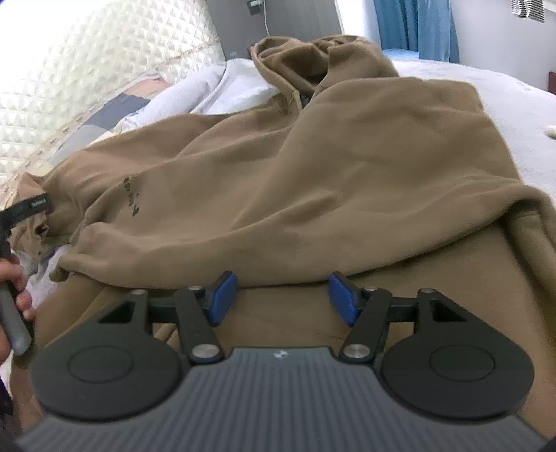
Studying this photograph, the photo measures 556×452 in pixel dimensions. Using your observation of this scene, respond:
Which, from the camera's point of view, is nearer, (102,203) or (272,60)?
(102,203)

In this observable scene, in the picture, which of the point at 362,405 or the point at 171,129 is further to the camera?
the point at 171,129

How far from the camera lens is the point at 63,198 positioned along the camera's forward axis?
1.022ft

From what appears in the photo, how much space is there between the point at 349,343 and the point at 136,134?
0.474 m

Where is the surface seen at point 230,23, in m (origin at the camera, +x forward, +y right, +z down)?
(1.031, -0.270, -0.987)

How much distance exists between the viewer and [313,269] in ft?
0.476

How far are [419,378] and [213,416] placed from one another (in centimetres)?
4.3

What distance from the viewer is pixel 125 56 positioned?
682mm

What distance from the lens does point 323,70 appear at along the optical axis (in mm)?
466

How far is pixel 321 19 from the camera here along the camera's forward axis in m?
1.064

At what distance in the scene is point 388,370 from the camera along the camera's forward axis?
0.047 metres

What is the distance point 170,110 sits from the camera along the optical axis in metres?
0.531

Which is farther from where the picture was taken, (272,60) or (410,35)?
(410,35)

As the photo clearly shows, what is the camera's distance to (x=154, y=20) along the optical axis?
71.3 centimetres

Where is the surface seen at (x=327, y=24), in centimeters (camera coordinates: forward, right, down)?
(106.9, 23.4, -100.8)

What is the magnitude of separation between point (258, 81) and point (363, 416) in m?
0.732

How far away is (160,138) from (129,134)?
2.50 inches

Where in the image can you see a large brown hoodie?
[312, 167]
